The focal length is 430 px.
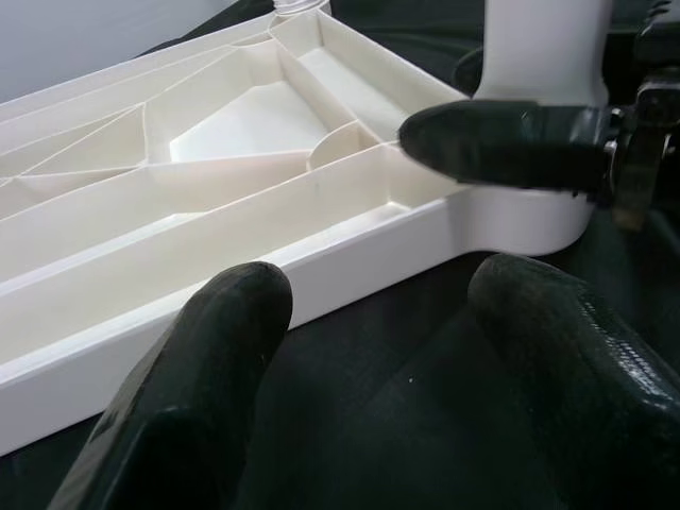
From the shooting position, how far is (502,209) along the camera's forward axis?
171mm

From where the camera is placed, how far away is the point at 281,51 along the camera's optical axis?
0.327 metres

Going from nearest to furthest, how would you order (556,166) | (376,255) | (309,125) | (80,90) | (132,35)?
(556,166), (376,255), (309,125), (80,90), (132,35)

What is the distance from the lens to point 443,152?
152mm

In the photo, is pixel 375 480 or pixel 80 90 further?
pixel 80 90

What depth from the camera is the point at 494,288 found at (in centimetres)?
8.9

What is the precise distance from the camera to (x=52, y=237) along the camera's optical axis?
0.224 meters

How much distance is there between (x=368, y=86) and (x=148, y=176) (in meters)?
0.163

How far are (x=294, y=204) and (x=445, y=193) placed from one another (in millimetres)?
65

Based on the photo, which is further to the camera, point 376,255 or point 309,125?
point 309,125

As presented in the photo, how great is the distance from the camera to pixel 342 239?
6.43 inches

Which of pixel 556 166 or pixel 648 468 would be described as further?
pixel 556 166

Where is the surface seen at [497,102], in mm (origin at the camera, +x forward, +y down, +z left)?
(141, -49, -51)

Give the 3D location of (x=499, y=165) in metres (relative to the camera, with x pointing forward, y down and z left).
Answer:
(0.142, -0.029, -0.052)

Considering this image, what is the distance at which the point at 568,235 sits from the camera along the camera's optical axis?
7.03 inches

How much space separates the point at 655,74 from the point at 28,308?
0.773 ft

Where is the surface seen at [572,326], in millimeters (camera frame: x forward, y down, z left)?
(66, 11, -35)

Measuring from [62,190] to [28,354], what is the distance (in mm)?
98

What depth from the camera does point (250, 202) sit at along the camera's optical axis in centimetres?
18.7

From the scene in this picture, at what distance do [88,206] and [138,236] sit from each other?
2.9 cm

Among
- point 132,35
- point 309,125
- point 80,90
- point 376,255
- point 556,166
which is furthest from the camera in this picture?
point 132,35

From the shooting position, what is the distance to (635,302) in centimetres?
16.4

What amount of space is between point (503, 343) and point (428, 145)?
0.297 ft
